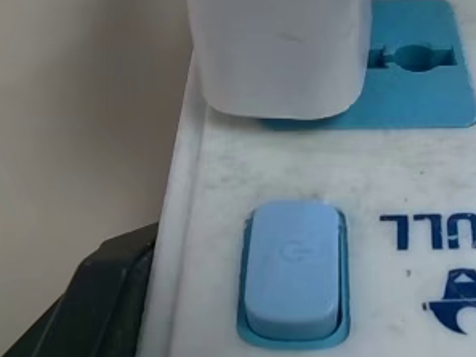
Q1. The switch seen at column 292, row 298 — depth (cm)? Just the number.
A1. 7.3

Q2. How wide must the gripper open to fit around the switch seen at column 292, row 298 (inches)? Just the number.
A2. 0.5

